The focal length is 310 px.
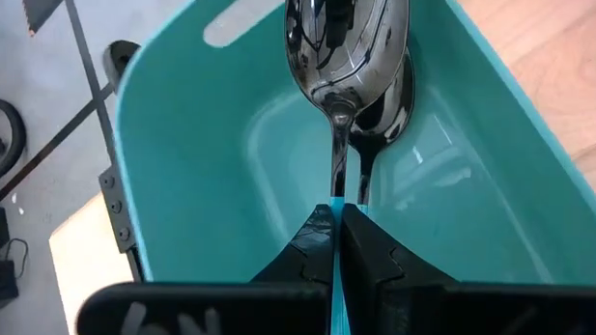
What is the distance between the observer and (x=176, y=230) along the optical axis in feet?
0.47

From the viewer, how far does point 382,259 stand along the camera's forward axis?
0.07 metres

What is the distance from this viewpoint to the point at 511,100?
103 millimetres

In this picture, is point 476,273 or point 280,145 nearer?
point 476,273

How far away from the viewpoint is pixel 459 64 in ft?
0.42

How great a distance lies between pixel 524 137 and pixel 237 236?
13.8 centimetres

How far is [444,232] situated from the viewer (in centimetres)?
15.1

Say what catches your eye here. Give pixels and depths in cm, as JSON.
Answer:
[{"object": "teal tray", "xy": [184, 166], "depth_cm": 16.8}]

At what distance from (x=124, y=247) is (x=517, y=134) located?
235 millimetres

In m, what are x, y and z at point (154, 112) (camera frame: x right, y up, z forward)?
(-0.073, 0.028, 0.159)

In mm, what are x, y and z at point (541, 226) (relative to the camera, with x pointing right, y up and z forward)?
(104, -25, 131)

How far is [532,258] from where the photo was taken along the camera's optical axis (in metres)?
0.14

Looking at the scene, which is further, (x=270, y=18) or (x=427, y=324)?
(x=270, y=18)

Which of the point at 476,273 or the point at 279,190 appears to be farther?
the point at 279,190

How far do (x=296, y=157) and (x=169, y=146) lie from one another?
0.07 metres

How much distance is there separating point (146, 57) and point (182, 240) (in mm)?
87

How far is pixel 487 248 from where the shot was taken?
143mm

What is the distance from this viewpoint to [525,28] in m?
0.15
